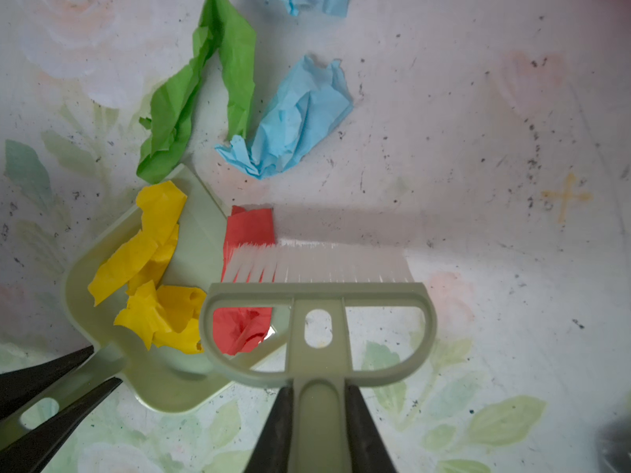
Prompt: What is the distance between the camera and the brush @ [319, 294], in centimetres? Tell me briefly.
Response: I'd estimate 10.4 centimetres.

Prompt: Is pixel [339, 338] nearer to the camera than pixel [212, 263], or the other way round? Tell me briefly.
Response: Going with pixel [339, 338].

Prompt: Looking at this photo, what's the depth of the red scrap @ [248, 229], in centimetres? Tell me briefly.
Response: That's 17.3 centimetres.

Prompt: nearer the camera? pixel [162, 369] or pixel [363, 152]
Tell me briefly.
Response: That would be pixel [363, 152].

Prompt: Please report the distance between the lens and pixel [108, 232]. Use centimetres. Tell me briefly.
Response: Depth: 17.7 centimetres.

